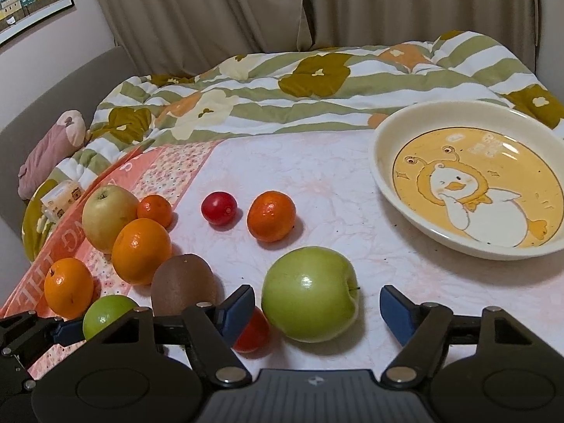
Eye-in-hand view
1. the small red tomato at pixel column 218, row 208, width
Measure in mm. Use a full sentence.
The real width of the small red tomato at pixel column 218, row 208 is roughly 31 millimeters.
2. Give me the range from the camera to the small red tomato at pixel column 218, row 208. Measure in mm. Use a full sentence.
The camera is separated from the small red tomato at pixel column 218, row 208 by 240 millimeters.
